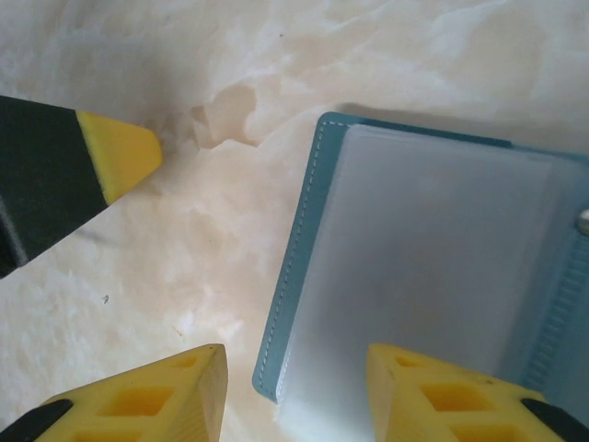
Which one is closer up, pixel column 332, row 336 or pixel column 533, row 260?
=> Pixel column 533, row 260
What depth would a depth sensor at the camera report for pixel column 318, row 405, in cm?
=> 11.6 centimetres
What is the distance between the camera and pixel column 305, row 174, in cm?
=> 13.5 centimetres
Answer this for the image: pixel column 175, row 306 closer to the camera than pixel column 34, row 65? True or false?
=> True
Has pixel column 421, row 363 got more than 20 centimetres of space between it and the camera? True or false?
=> False
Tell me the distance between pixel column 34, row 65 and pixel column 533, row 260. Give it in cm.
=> 34.0 centimetres
